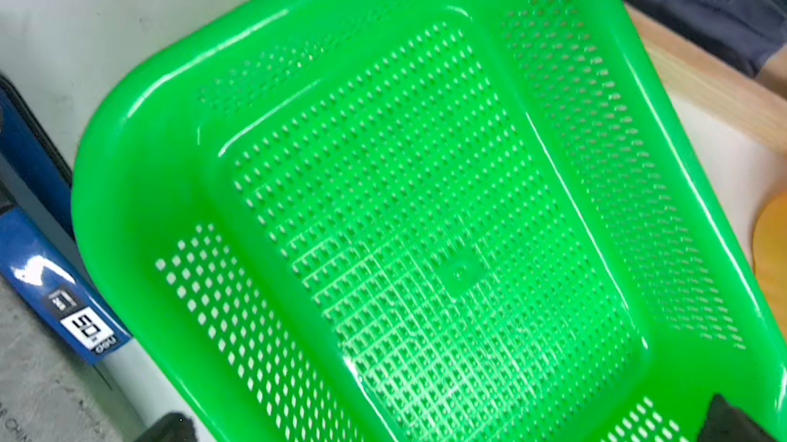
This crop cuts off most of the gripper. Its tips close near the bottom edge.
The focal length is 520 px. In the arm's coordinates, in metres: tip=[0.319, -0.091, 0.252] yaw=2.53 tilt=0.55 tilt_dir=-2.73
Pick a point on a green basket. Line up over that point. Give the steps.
Green basket: pixel (413, 255)
Going straight down, the gripper lands at: (338, 229)
Error right in the image ~ 0.048 m
Error up in the image ~ -0.019 m
Image right, in the arm's axes = (cos(yaw), sin(yaw)) = (cos(2.53), sin(2.53)) = (-0.819, 0.574)
Image up, in the arm's axes = (-sin(yaw), cos(yaw)) = (-0.574, -0.819)
Move = error right * image right + error up * image up = 0.048 * (-0.819, 0.574) + (-0.019) * (-0.574, -0.819) = (-0.028, 0.043) m
Target = tip + move = (0.319, -0.091) + (-0.028, 0.043) = (0.291, -0.048) m
Distance to move = sqrt((-0.028)**2 + 0.043**2) = 0.051 m
Lined up before the move (within 0.02 m)? 0.051 >= 0.02, so no
